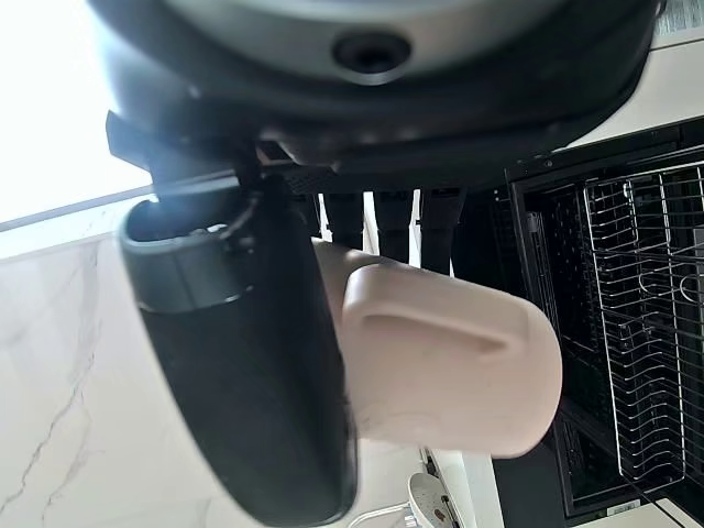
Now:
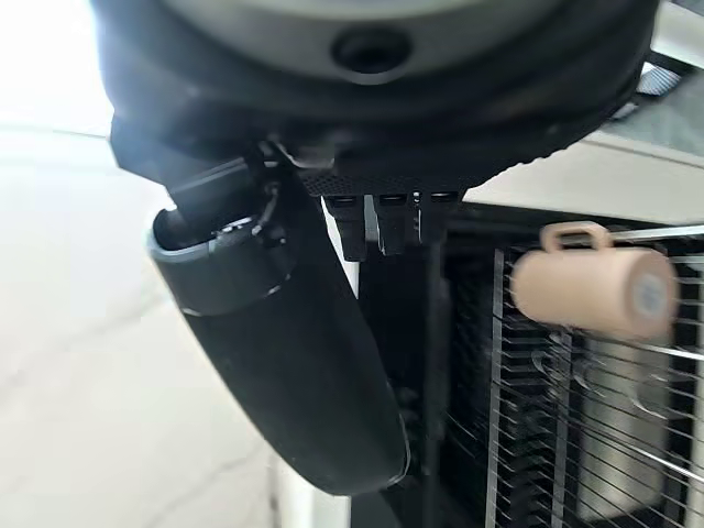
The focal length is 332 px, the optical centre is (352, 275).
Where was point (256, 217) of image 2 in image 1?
on the gripper
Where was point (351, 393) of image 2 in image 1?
on the gripper
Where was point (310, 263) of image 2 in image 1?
on the gripper
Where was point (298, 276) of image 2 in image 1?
on the gripper
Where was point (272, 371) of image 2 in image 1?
on the gripper
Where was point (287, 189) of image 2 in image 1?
on the gripper
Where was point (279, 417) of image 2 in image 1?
on the gripper
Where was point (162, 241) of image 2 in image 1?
on the gripper
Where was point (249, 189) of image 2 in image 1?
on the gripper
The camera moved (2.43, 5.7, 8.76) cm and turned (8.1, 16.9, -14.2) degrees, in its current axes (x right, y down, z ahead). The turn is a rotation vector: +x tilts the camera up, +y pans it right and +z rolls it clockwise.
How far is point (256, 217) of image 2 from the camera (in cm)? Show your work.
Same point in image 1: it moves with the camera, so can't triangulate
Estimated depth ≈ 5.8 cm
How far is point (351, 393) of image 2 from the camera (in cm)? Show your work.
Same point in image 1: it moves with the camera, so can't triangulate
Estimated depth ≈ 7.4 cm
